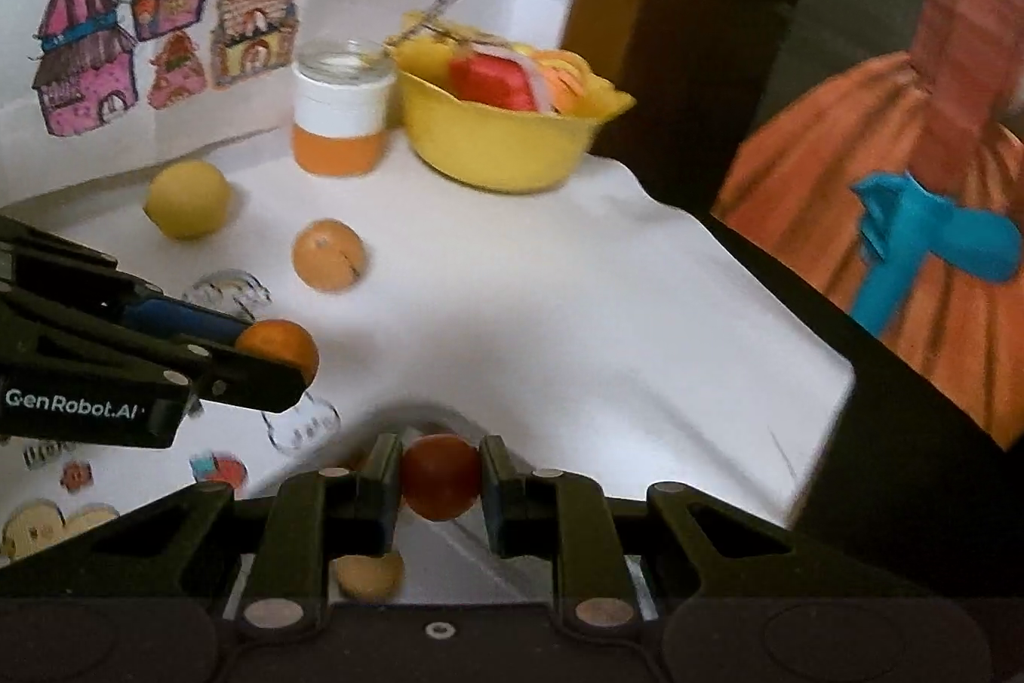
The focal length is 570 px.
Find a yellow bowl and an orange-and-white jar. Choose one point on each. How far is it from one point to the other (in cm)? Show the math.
Yellow bowl: at (486, 147), depth ≈ 43.6 cm
Orange-and-white jar: at (343, 78), depth ≈ 40.9 cm
Gap in the image plane ≈ 12.3 cm
Depth gap = 43.6 − 40.9 = 2.7 cm
Straight-line distance = √(gap in the image plane² + depth gap²) = √(12.3² + 2.7²) = 12.6 cm
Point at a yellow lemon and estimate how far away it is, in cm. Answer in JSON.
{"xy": [189, 198], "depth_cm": 35.8}
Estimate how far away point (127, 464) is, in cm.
25.2
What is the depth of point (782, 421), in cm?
34.6
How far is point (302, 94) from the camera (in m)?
0.417
